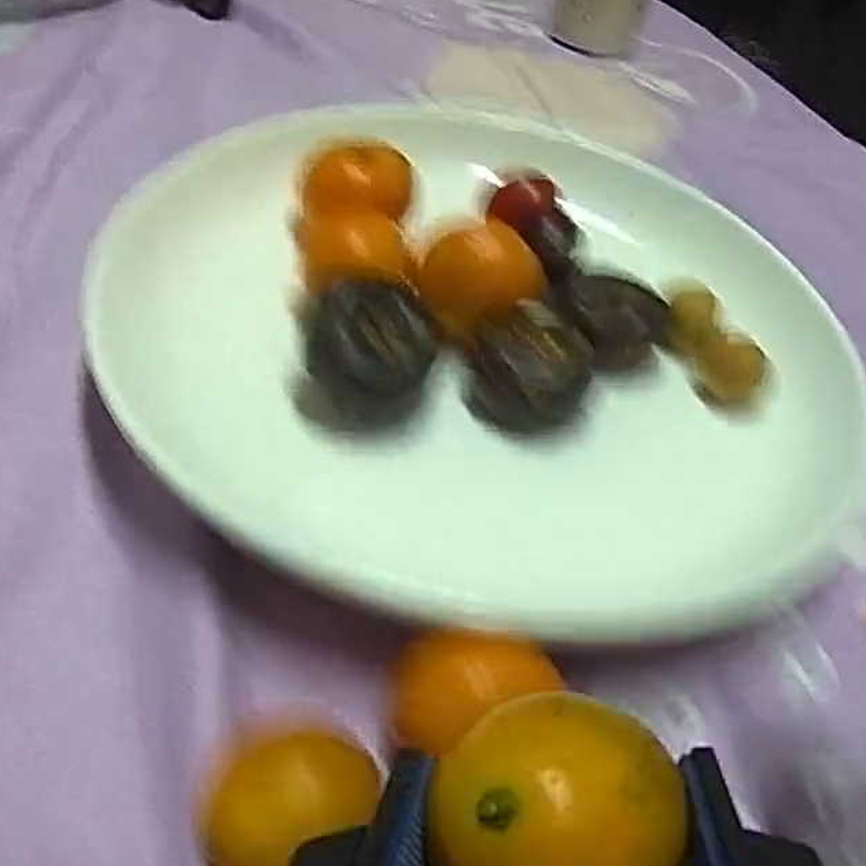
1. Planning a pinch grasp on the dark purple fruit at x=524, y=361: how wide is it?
Somewhere near 3.7 cm.
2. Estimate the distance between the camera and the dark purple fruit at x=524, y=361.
Approximately 24.4 cm.
